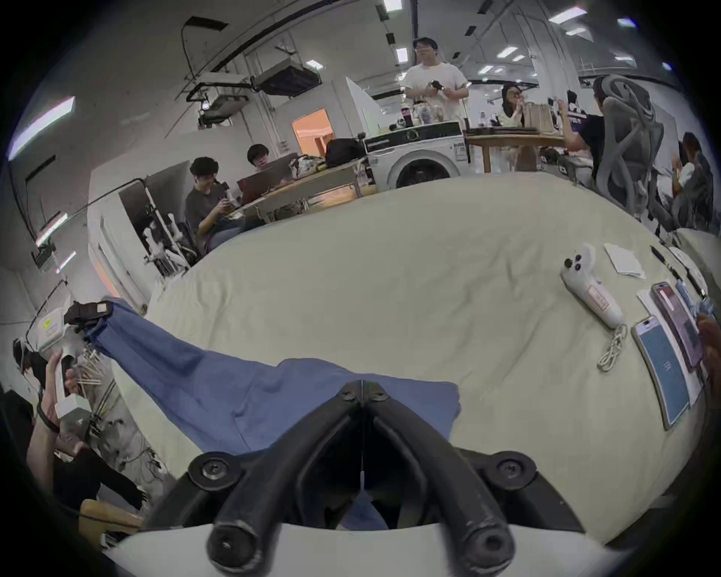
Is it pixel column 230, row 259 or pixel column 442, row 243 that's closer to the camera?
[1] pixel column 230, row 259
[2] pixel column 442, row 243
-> [2] pixel column 442, row 243
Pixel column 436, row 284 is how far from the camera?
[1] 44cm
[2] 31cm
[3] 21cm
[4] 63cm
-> [2] 31cm
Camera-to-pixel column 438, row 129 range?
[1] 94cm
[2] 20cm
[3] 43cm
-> [1] 94cm
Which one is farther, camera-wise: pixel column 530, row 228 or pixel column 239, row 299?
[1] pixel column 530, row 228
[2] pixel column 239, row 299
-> [2] pixel column 239, row 299
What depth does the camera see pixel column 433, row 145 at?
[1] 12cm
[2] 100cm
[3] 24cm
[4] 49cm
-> [2] 100cm
